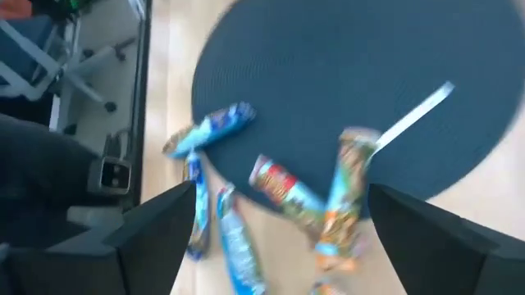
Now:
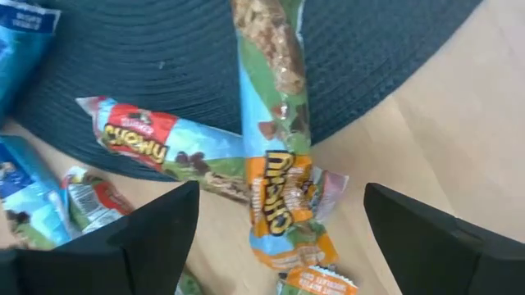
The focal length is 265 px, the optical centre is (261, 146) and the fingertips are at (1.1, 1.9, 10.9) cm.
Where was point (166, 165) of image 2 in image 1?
[282, 203]
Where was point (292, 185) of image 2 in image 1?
[344, 229]
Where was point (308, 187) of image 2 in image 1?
[350, 233]
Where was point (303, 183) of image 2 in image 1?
[348, 230]
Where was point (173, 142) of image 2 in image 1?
[292, 191]
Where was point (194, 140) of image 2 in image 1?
[302, 193]
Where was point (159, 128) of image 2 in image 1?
[288, 183]
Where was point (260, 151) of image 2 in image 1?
[335, 208]
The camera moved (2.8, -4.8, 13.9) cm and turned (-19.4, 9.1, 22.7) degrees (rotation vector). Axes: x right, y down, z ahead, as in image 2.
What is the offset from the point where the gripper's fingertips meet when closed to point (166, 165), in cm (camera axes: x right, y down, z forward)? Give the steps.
Match in image 1: (282, 203)
Lens distortion: small
Without the rotation = (282, 203) rotated by (19.4, -9.1, -22.7) degrees = (243, 110)
Disparity in x = 243 - 166 = 77 px
Pixels from centre = 243 - 261 = -18 px
Depth = (focal length * move right - pixels from centre * move ahead) / disparity = (265 * 2.8 - (-18) * 13.9) / 77 = (742 - (-250.2)) / 77 = 992.2 / 77 = 12.9 cm
Right of the camera = (x - centre x) * depth / focal length = (166 - 261) * 12.9 / 265 = -4.6 cm
Down from the camera = (y - centre y) * depth / focal length = (165 - 146) * 12.9 / 265 = 0.9 cm
From the fingertips = (right, down, depth) - fingertips = (-4.6, 0.9, 12.9) - (1.1, 1.9, 10.9) = (-5.7, -1.0, 2.0) cm
Between the fingers? no
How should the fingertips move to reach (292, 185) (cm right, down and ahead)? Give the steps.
Match in image 1: (344, 229)
Lens distortion: small
Without the rotation = (344, 229) rotated by (19.4, -9.1, -22.7) degrees = (305, 110)
Disparity in y = 110 - 185 = -75 px
Pixels from centre = 110 - 146 = -36 px
Depth = (focal length * move down - pixels from centre * move ahead) / disparity = (265 * (-4.8) - (-36) * 13.9) / (-75) = (-1272 - (-500.4)) / (-75) = -771.6 / (-75) = 10.3 cm
Right of the camera = (x - centre x) * depth / focal length = (292 - 261) * 10.3 / 265 = 1.2 cm
Down from the camera = (y - centre y) * depth / focal length = (185 - 146) * 10.3 / 265 = 1.5 cm
From the fingertips = (right, down, depth) - fingertips = (1.2, 1.5, 10.3) - (1.1, 1.9, 10.9) = (0.1, -0.4, -0.6) cm
Between the fingers? yes
